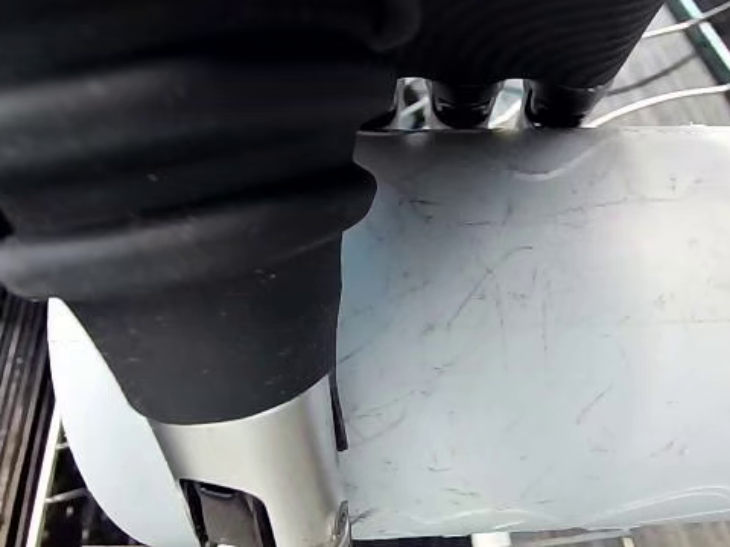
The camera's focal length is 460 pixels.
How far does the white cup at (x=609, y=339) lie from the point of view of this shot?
3.0 inches
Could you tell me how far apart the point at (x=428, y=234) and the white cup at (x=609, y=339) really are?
1.4 inches
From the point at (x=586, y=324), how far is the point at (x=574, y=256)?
0.5 inches
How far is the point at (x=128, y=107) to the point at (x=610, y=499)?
3.8 inches
